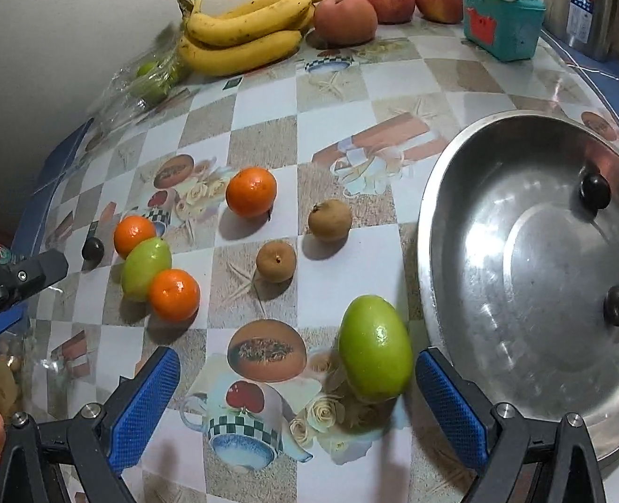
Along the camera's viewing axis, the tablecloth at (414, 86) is 21.8 cm out.
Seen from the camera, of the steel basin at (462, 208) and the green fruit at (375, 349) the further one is the steel basin.
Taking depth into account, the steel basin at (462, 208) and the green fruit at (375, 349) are 10.2 cm apart.
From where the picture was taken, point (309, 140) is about 22.3 cm away.
